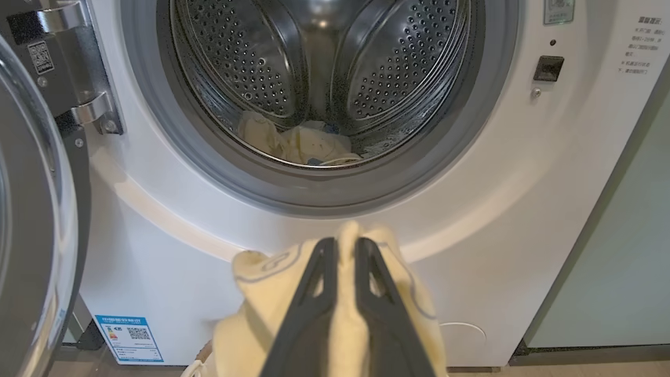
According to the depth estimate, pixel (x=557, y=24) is 31.4 centimeters from the camera.
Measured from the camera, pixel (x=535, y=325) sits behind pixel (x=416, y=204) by 10.4 centimeters.
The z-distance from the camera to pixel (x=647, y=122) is 34.5 centimeters.
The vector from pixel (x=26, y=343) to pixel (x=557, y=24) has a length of 45.1 centimeters.
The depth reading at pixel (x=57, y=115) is 30.5 centimeters.
